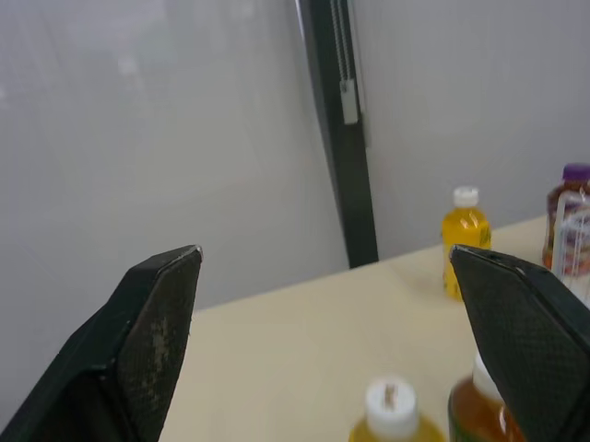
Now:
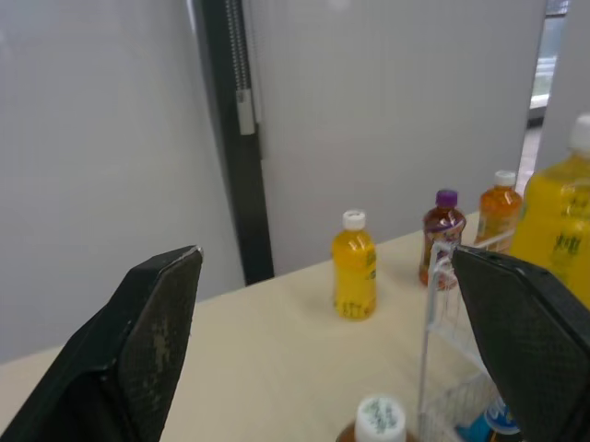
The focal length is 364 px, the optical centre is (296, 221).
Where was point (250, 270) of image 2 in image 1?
[354, 255]
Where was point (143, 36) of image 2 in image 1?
[256, 40]
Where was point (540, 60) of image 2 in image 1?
out of view
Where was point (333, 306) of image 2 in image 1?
[443, 287]
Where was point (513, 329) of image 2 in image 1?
on the gripper
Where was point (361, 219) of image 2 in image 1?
[474, 195]
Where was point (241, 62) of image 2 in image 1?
[344, 53]
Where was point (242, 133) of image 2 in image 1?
[346, 122]
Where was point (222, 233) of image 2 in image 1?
[328, 221]
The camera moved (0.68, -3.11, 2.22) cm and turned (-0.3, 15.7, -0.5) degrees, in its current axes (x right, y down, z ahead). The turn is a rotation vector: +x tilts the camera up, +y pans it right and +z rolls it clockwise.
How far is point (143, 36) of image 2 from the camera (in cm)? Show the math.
Match in image 1: (256, 40)
Lens distortion: small
Corrected for the turn = (256, 40) rotated by (0.3, -15.7, 0.5) degrees = (151, 24)
Shift in y = 24 - 36 = -12 px
Pixels from centre = 24 - 221 = -197 px
Depth = (focal length · move down - pixels from centre · move ahead) / shift = (364 · (-3.11) - (-197) · 2.22) / (-12) = (-1132.04 - (-437.34)) / (-12) = -694.7 / (-12) = 57.9 cm
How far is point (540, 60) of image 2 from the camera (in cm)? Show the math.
Match in image 1: out of view, so can't triangulate
Depth ≈ 93.3 cm
